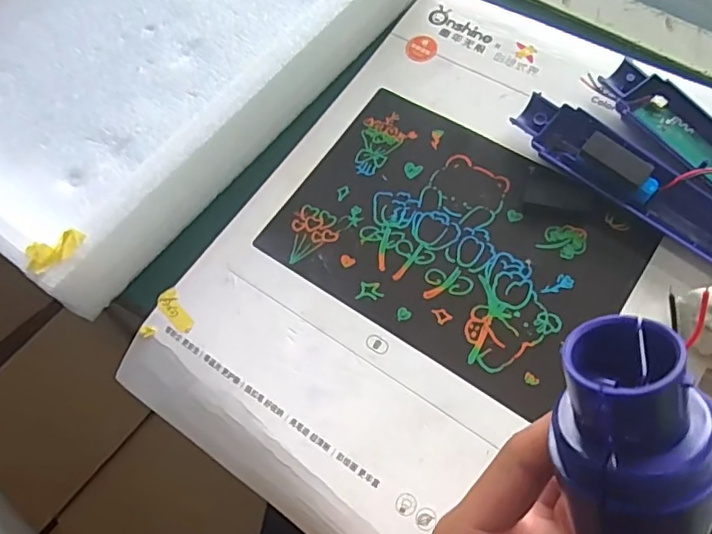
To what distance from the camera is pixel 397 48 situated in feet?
1.328

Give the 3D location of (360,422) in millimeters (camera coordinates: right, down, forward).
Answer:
(3, 86, 303)

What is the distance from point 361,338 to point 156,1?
1.015 ft

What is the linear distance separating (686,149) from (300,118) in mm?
256

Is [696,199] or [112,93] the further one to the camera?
[112,93]

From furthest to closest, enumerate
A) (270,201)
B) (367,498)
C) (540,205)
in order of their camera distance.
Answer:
(270,201) → (540,205) → (367,498)

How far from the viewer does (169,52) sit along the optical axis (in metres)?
0.415

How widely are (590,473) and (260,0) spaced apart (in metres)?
0.409

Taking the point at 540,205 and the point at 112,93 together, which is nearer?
the point at 540,205

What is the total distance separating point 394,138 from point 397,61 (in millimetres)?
68

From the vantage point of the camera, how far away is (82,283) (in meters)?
0.329

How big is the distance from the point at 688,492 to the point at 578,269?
0.706 ft

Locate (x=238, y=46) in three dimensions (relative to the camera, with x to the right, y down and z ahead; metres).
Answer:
(-0.083, -0.158, 0.406)

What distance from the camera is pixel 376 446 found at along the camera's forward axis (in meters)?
0.295

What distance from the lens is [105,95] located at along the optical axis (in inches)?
16.10

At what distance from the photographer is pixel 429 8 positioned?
1.355 feet

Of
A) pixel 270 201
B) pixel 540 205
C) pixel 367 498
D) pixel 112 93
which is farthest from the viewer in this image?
pixel 112 93

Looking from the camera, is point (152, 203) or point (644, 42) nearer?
point (152, 203)

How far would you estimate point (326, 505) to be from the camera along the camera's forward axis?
0.288 meters

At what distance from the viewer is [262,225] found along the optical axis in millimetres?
365

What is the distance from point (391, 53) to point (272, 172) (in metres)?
0.127

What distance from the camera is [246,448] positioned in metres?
0.312

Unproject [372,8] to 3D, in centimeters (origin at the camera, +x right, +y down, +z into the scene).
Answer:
(1.2, -18.2, 38.7)
